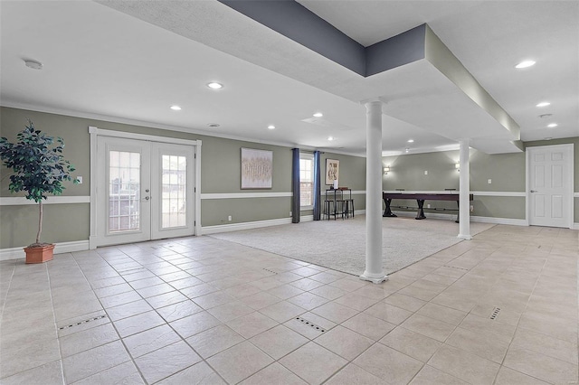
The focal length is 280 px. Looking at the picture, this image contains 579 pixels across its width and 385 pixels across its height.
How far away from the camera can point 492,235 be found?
6.42 metres

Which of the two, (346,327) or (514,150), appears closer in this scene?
(346,327)

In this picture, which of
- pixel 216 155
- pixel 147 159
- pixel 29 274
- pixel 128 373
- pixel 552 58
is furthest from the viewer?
pixel 216 155

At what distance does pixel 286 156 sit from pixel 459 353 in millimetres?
6946

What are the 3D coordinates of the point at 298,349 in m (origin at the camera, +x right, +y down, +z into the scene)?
(0.07, 1.08, 1.93)

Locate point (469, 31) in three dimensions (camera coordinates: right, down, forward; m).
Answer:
(1.50, -1.35, 2.35)

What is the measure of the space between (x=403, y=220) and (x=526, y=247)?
12.9 feet

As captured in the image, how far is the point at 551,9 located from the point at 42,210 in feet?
21.5

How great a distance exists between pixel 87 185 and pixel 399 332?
17.6 ft

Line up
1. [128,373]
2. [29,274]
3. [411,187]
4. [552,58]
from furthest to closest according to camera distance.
[411,187], [29,274], [552,58], [128,373]

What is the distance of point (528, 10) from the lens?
81.4 inches

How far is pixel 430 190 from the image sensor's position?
394 inches

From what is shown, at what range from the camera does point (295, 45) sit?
202 cm

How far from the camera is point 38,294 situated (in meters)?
2.92

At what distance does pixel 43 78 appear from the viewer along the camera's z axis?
3.35m

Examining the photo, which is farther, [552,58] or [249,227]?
[249,227]

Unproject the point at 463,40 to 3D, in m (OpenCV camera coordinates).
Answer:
(1.54, -1.34, 2.48)

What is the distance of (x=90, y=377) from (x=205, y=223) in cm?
498

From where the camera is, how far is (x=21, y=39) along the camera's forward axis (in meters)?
2.47

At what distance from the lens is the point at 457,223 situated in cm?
847

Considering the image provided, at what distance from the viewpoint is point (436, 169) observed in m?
9.86

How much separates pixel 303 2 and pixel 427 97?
183 cm

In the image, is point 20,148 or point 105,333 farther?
point 20,148
